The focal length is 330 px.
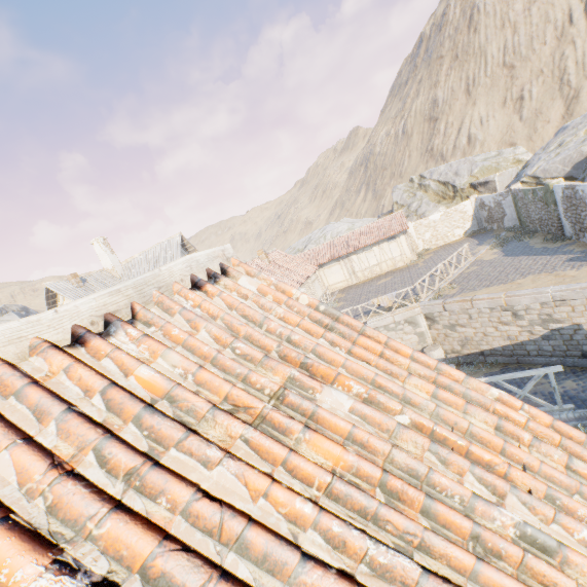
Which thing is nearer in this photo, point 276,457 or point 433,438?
point 276,457

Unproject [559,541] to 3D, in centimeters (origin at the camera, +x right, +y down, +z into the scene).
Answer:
(124, 116, 144)

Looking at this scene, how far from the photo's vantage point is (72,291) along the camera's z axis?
77.6ft

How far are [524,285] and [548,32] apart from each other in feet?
187

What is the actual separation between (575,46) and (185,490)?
6501 centimetres

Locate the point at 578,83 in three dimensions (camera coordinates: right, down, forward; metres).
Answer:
(34.89, -25.59, 39.68)

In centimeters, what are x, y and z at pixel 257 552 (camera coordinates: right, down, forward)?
(-12, 90, 112)

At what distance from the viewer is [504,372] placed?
14.5m

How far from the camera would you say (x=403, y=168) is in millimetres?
63476

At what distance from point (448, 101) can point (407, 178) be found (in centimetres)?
1481

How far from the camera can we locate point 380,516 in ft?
4.40

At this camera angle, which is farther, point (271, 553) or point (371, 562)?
point (371, 562)

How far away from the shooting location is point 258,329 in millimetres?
2326

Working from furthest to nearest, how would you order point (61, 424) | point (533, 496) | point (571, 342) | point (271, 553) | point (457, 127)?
point (457, 127) → point (571, 342) → point (533, 496) → point (61, 424) → point (271, 553)

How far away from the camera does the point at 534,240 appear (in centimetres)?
2013

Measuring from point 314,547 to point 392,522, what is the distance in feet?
1.18

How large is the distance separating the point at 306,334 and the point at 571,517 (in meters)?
1.77

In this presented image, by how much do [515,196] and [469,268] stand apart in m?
7.93

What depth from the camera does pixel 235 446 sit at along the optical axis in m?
1.48

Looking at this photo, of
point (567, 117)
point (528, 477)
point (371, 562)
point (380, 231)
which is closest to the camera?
point (371, 562)

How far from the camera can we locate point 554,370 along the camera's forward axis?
22.2ft

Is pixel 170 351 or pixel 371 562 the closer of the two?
pixel 371 562

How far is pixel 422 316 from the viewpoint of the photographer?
17.6 m
